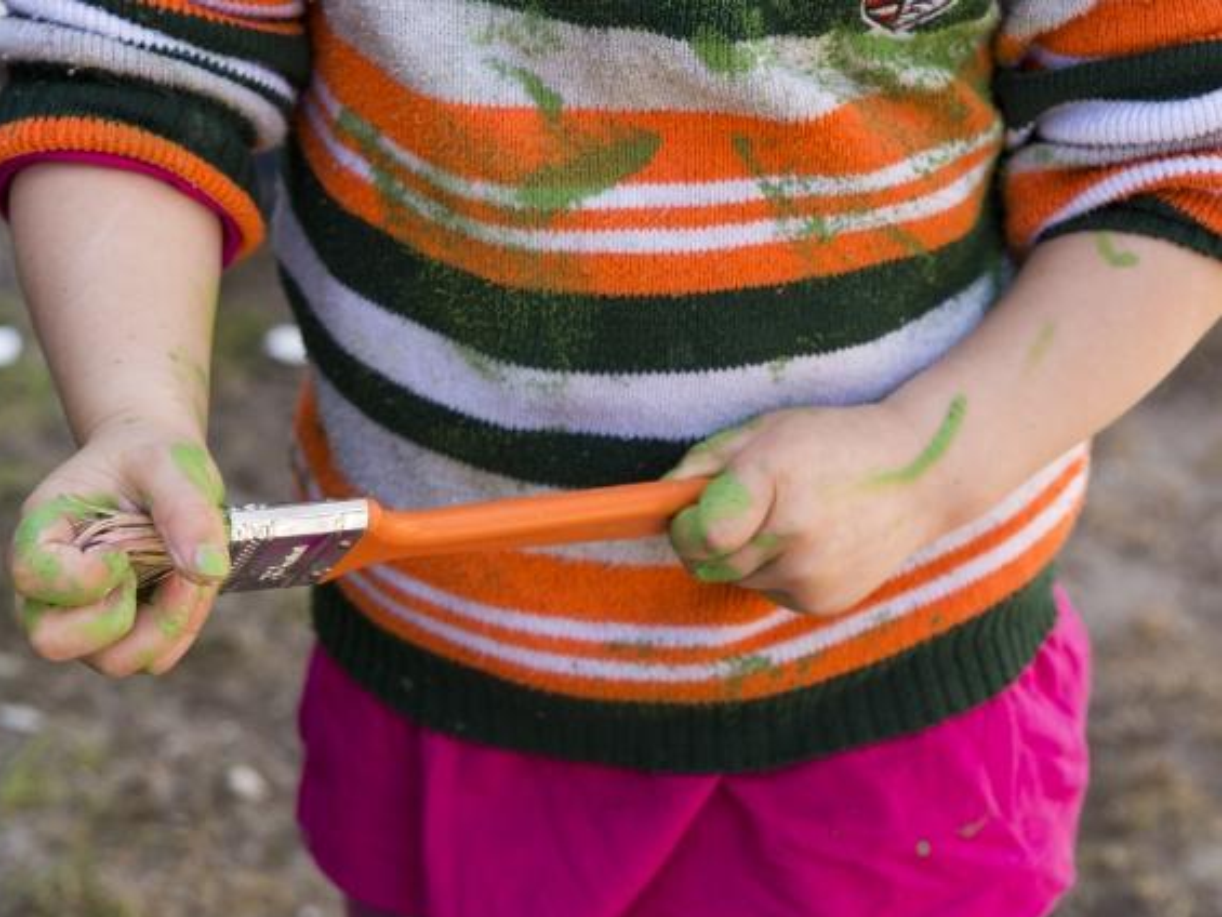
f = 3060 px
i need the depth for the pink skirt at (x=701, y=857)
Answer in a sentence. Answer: In this image, the depth of the pink skirt at (x=701, y=857) is roughly 41.0 inches.
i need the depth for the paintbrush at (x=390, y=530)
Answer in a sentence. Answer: In this image, the depth of the paintbrush at (x=390, y=530) is roughly 36.0 inches.
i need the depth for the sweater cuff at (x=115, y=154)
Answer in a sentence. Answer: In this image, the depth of the sweater cuff at (x=115, y=154) is roughly 37.3 inches.
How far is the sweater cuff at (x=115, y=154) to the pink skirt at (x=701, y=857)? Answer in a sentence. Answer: The Euclidean distance from the sweater cuff at (x=115, y=154) to the pink skirt at (x=701, y=857) measures 12.3 inches.
